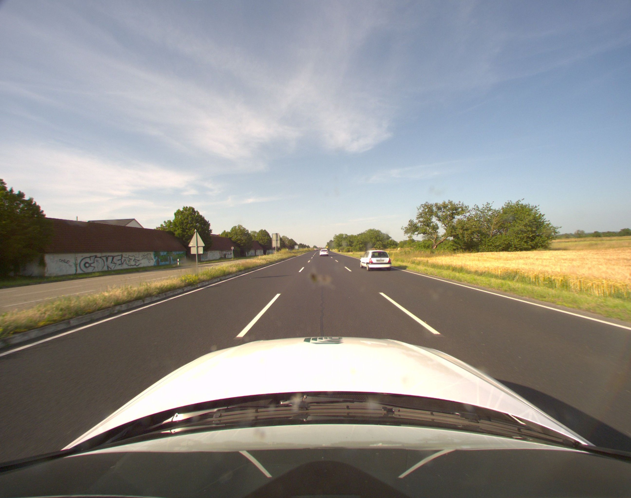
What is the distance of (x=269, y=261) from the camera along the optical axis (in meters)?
25.5

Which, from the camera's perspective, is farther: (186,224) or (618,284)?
(186,224)

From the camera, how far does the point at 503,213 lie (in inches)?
1396

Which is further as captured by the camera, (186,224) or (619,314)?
(186,224)

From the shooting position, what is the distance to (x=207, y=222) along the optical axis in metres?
52.1

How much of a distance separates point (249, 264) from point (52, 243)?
21757 millimetres

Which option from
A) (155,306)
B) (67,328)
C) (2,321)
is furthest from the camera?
(155,306)

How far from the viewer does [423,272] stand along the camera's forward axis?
1397cm

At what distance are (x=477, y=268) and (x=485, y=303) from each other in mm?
10601

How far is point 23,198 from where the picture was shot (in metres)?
22.7

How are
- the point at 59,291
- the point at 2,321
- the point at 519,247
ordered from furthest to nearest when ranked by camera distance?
the point at 519,247
the point at 59,291
the point at 2,321

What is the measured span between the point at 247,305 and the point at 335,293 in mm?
2922

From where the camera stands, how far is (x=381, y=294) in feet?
25.4

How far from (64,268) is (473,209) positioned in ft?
175

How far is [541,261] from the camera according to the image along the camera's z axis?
16.7 metres

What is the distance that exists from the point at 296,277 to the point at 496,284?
9048 mm

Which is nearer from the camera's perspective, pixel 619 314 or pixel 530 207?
pixel 619 314

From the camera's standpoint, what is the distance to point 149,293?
7.50 meters

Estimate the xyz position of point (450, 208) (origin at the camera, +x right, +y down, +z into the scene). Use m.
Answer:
(19.26, -5.78, 34.96)

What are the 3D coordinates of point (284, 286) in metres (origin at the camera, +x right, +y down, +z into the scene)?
(-1.49, 1.61, 9.98)

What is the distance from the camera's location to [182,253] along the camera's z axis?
47.4 m

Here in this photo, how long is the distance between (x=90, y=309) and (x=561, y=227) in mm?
45559

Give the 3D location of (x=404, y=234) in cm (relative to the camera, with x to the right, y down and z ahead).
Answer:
(1479, -232, 4118)
